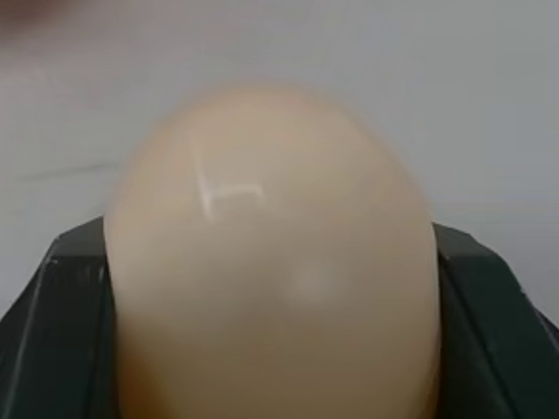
Point (25,224): how much farther than point (263,266)? It's 2.7cm farther away.
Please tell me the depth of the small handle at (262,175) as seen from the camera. I don't see the small handle anywhere in the frame.
Camera-to-held egg at (274,291) range? 7.1cm, roughly.
